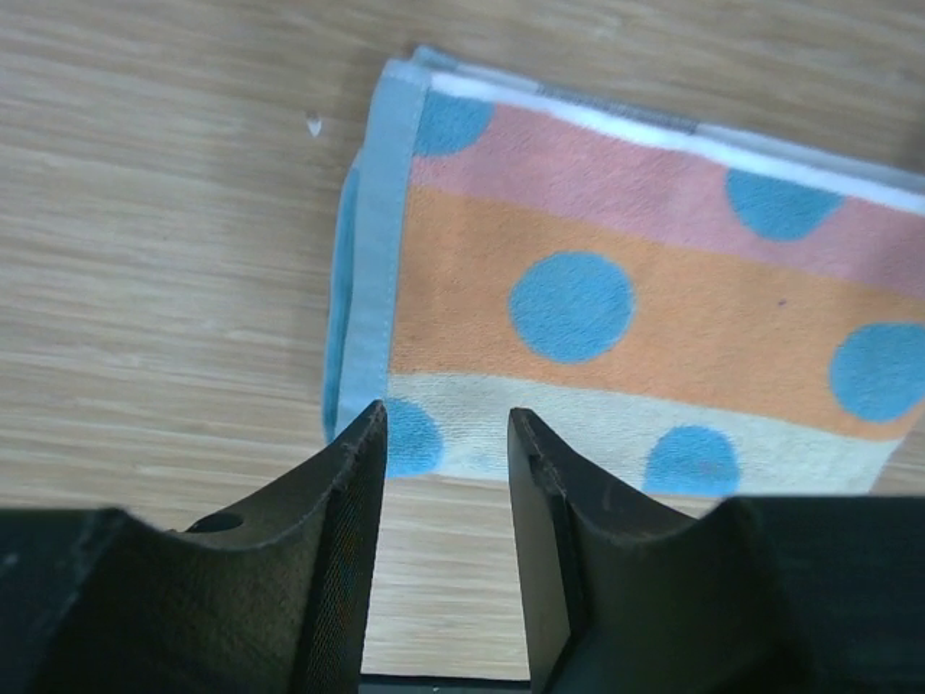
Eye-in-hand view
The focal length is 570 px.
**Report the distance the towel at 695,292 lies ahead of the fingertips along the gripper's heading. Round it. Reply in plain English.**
Along the gripper's pointing direction, the towel at 695,292 lies ahead of the fingertips by 7 centimeters.

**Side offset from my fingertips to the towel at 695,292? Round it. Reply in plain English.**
To line the gripper up with the towel at 695,292, it needs to move 9 centimeters to the right.

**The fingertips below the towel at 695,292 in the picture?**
Yes.

